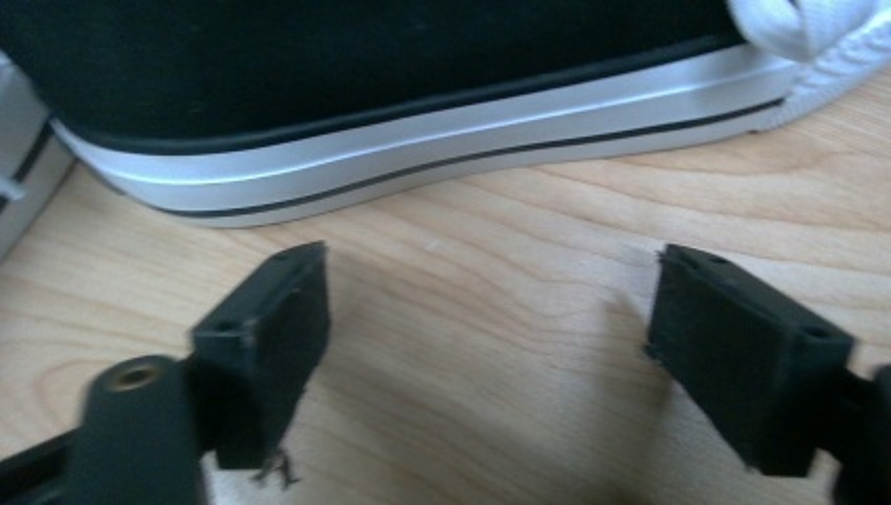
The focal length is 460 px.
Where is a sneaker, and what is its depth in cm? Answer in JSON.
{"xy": [263, 112], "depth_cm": 8.4}
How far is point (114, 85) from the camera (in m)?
0.078
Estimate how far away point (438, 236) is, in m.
0.115
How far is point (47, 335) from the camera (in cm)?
10.5
